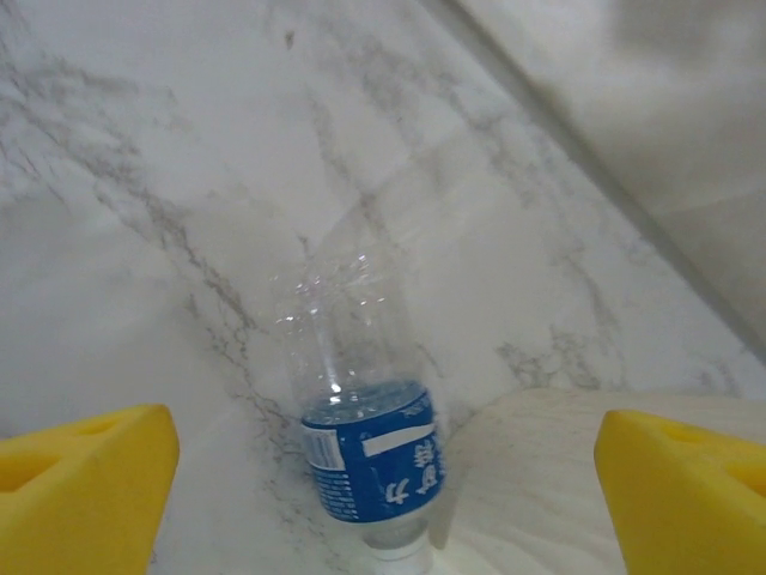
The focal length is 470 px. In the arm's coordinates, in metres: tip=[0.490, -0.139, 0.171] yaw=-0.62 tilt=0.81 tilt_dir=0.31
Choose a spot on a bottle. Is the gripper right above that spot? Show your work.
Bottle: at (368, 424)
Going straight down, the gripper lands at: (217, 374)
Gap right in the picture ≈ 0.050 m
Gap up in the picture ≈ -0.018 m
Picture right, in the arm's axes = (cos(yaw), sin(yaw)) = (cos(-0.62), sin(-0.62)) = (0.814, -0.581)
Picture up, in the arm's axes = (-sin(yaw), cos(yaw)) = (0.581, 0.814)
Move = gap right · picture right + gap up · picture up = 0.050 · (0.814, -0.581) + (-0.018) · (0.581, 0.814) = (0.030, -0.044) m
Target = tip + move = (0.490, -0.139) + (0.030, -0.044) = (0.520, -0.183) m
Length of the move = √(0.030² + (-0.044)²) = 0.053 m
Lined up (within 0.02 m)? 0.053 ≥ 0.02, so no
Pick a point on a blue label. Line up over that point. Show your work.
Blue label: at (378, 466)
Going straight down, the gripper lands at: (217, 374)
Gap right in the picture ≈ 0.054 m
Gap up in the picture ≈ -0.036 m
Picture right, in the arm's axes = (cos(yaw), sin(yaw)) = (cos(-0.62), sin(-0.62)) = (0.814, -0.581)
Picture up, in the arm's axes = (-sin(yaw), cos(yaw)) = (0.581, 0.814)
Move = gap right · picture right + gap up · picture up = 0.054 · (0.814, -0.581) + (-0.036) · (0.581, 0.814) = (0.023, -0.061) m
Target = tip + move = (0.490, -0.139) + (0.023, -0.061) = (0.513, -0.200) m
Length of the move = √(0.023² + (-0.061)²) = 0.065 m
Lined up before the move (within 0.02 m)? 0.065 ≥ 0.02, so no
